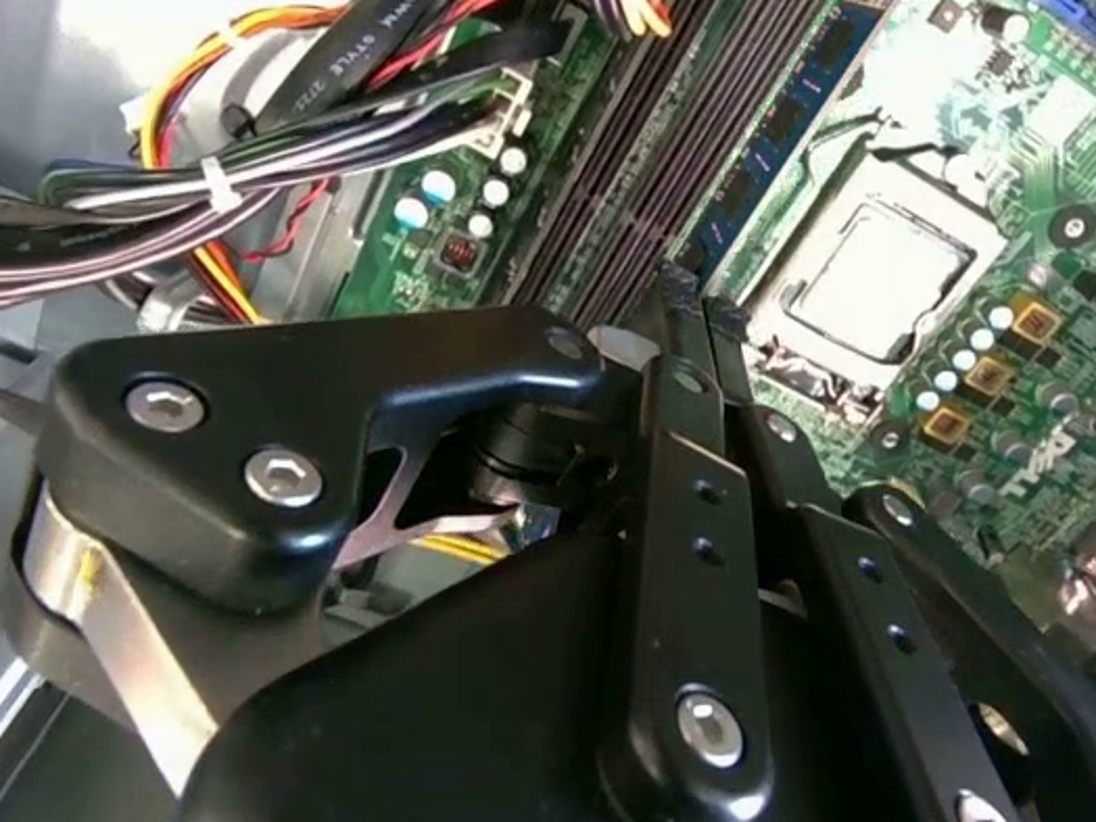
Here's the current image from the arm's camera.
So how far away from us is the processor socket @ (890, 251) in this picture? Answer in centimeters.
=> Around 20.5 centimeters.
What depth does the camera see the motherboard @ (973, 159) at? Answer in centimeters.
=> That's 19.8 centimeters.
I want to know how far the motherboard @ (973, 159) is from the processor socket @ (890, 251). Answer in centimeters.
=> roughly 2.9 centimeters
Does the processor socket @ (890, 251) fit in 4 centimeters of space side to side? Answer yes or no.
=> No
